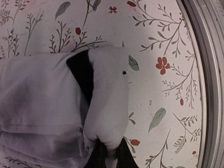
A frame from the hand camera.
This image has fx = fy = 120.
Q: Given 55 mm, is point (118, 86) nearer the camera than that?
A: no
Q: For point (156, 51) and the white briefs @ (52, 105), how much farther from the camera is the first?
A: How much farther point (156, 51) is than the white briefs @ (52, 105) from the camera: 30 mm.
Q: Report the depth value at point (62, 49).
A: The camera's distance to point (62, 49) comes out to 104 mm.
